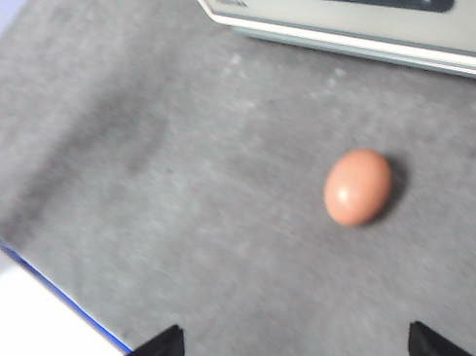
Is the toaster oven at (385, 23) to the gripper's left or to its right?
Right
How far in front of the tool tip does the toaster oven at (385, 23) sit along the approach axis, ignoring sideways offset? Report lengths in inches. Roughly is fine. Spell it out.
Ten inches
Gripper vs the toaster oven at (385, 23) in the camera picture: move up or move down to point straight at it?
Up
